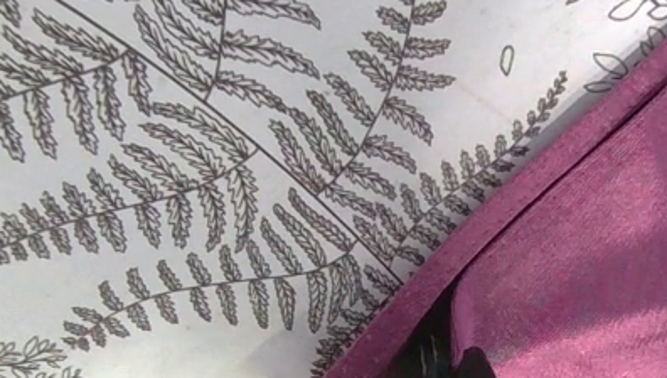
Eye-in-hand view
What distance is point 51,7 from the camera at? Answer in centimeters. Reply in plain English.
The distance between the lens and point 51,7 is 11.4 cm.
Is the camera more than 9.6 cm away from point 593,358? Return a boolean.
True
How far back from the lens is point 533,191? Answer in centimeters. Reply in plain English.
Relative to the camera, point 533,191 sits at a depth of 13.5 cm.
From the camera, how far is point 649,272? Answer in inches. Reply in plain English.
The camera is separated from point 649,272 by 5.7 in.
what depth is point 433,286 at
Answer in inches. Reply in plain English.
The camera is separated from point 433,286 by 5.4 in.
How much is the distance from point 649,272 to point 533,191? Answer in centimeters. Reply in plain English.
The segment joining point 649,272 and point 533,191 has a length of 3.5 cm.
